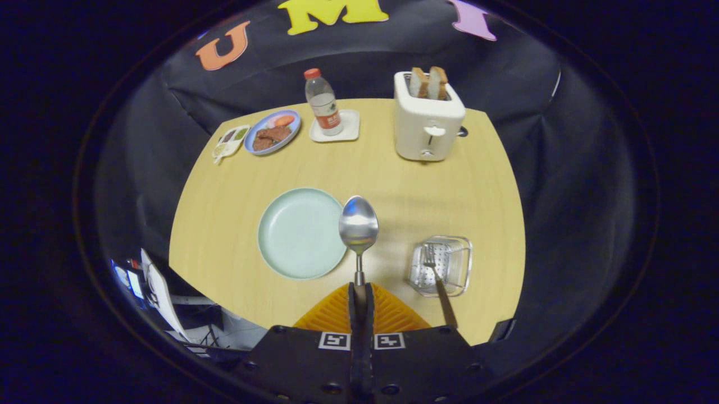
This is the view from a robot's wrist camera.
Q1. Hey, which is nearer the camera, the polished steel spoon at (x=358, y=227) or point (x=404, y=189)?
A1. The polished steel spoon at (x=358, y=227) is nearer.

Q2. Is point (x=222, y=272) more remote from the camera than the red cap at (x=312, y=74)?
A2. Yes

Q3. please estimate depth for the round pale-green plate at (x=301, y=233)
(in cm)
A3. Around 35.6 centimeters.

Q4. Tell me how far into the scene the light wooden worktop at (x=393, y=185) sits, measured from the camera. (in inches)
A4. Roughly 15.1 inches from the viewpoint.

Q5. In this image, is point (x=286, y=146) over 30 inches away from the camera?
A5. No

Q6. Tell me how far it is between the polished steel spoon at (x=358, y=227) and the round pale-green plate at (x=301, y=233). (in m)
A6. Approximately 0.246 meters.

